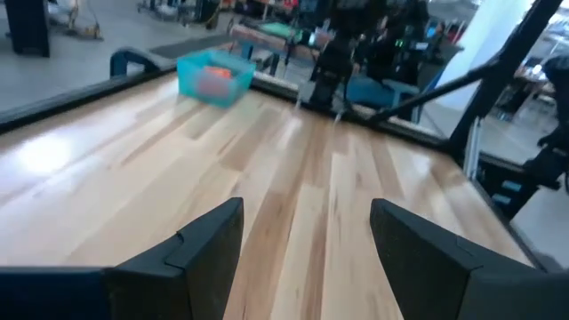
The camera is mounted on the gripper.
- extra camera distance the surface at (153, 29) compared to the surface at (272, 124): 3.99 m
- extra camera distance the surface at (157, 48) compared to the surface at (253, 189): 3.46 m
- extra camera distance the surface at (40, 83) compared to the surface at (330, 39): 1.64 m
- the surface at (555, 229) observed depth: 2.41 m
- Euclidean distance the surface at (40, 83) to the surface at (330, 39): 2.68 m
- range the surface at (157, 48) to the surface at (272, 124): 3.95 m
